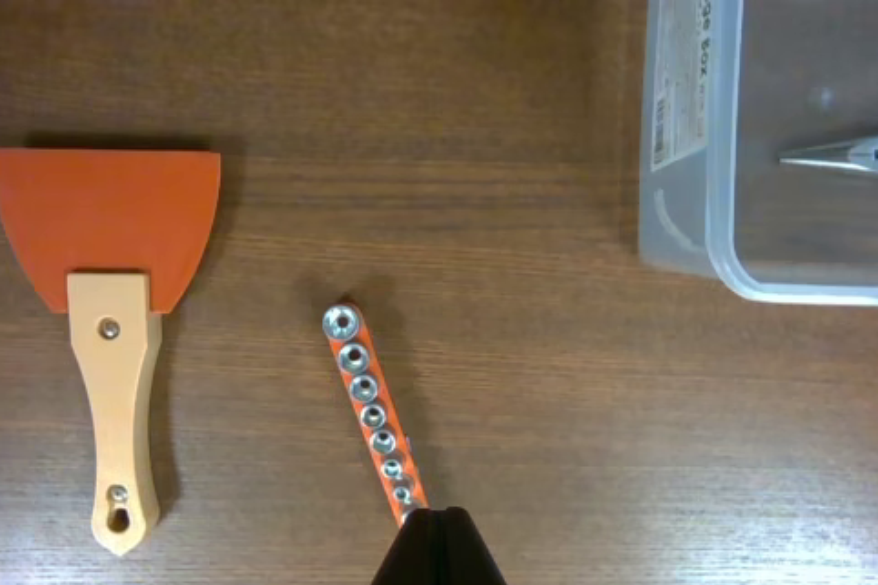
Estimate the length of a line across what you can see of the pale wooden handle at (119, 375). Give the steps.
True size ≈ 12.3 cm
Edge pixels: (110, 274), (135, 544)
Size in the image = √((135 − 110)² + (544 − 274)²) = 271 px
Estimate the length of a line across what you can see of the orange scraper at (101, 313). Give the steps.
True size ≈ 17.5 cm
Edge pixels: (97, 539), (105, 149)
Size in the image = √((105 − 97)² + (539 − 149)²) = 390 px
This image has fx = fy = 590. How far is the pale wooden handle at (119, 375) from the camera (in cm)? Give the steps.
Depth = focal length × true size / size in the image = 590 × 12.3 / 271 = 26.8 cm
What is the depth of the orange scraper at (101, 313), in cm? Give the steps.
Depth = focal length × true size / size in the image = 590 × 17.5 / 390 = 26.5 cm
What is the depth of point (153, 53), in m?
0.263
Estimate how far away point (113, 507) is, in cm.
26.9
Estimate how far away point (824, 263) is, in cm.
28.4
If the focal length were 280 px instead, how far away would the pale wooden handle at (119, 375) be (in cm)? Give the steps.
Depth = focal length × true size / size in the image = 280 × 12.3 / 271 = 12.7 cm
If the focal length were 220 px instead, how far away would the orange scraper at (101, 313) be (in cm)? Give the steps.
Depth = focal length × true size / size in the image = 220 × 17.5 / 390 = 9.9 cm
